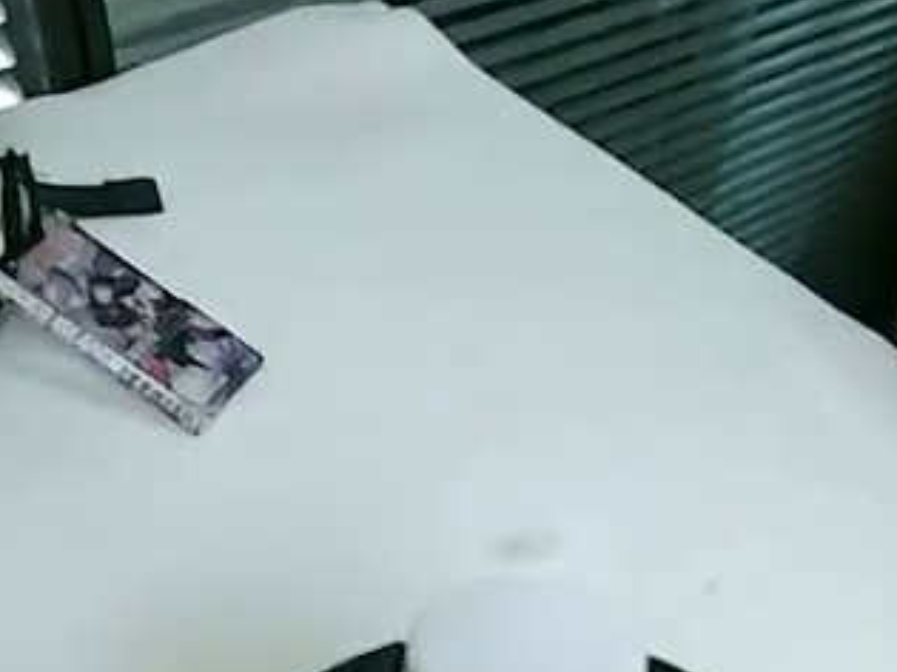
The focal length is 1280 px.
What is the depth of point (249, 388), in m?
0.523
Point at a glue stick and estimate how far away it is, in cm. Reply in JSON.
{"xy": [522, 667], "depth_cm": 12.4}
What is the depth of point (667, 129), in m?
1.040
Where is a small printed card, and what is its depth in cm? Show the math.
Position in the image: (172, 354)
Edges: (27, 252), (232, 397)
Span in the image = sqrt((232 - 27)^2 + (397 - 252)^2) = 251 px
Physical span ≈ 9.6 cm
Depth = focal length * physical span / span in the image = 1280 * 9.6 / 251 = 49.0 cm
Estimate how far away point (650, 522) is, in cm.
49.1
